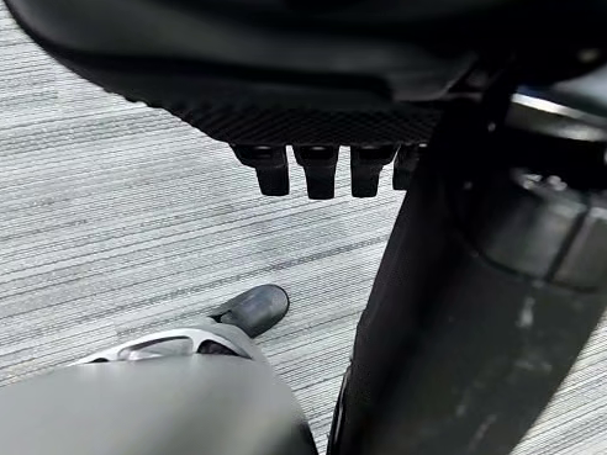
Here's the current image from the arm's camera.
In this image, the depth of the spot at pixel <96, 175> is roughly 60.8 cm.
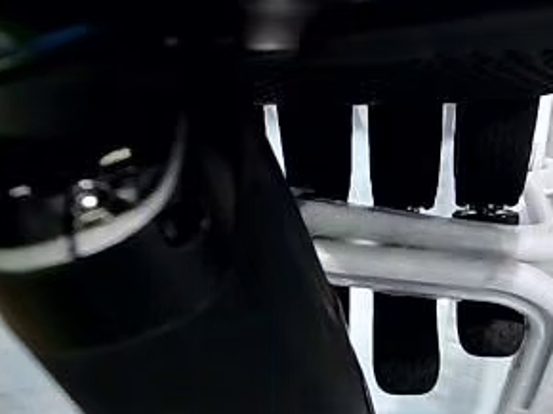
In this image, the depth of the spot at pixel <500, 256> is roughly 10.6 cm.
